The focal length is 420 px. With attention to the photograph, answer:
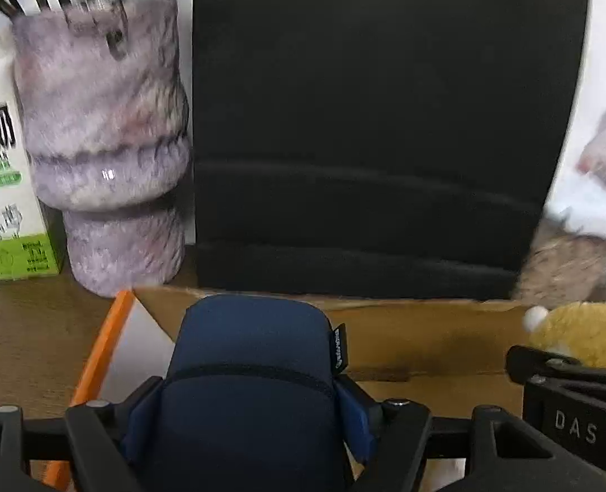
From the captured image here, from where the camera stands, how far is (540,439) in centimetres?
7.5

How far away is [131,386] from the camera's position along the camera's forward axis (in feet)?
0.680

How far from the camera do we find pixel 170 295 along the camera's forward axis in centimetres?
24.6

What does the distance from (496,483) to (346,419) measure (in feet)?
0.201

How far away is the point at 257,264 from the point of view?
1.014 ft

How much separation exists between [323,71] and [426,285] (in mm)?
175

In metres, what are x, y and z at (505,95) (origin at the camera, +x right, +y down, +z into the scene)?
(0.133, -0.099, 0.237)

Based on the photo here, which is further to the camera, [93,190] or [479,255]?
[479,255]

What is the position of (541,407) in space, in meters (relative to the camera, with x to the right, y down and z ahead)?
(0.083, 0.052, 0.117)

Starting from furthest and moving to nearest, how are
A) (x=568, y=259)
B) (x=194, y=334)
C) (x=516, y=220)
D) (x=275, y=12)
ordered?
(x=568, y=259)
(x=516, y=220)
(x=275, y=12)
(x=194, y=334)

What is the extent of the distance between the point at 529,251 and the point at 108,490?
13.06 inches

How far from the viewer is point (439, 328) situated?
26.6 cm

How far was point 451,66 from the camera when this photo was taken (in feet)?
0.772

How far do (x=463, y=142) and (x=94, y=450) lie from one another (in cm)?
26.6

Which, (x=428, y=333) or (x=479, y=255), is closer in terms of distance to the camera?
(x=428, y=333)

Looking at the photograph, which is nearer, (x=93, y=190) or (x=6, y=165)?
(x=93, y=190)

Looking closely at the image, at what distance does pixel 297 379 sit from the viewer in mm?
123

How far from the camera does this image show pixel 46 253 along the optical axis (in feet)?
1.100

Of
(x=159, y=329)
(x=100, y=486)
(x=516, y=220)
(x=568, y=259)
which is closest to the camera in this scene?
(x=100, y=486)

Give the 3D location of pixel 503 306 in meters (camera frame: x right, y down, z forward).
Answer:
(0.137, 0.038, 0.258)

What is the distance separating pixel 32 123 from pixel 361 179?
232 mm

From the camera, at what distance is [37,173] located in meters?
0.261

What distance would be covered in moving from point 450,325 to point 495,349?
0.049 meters
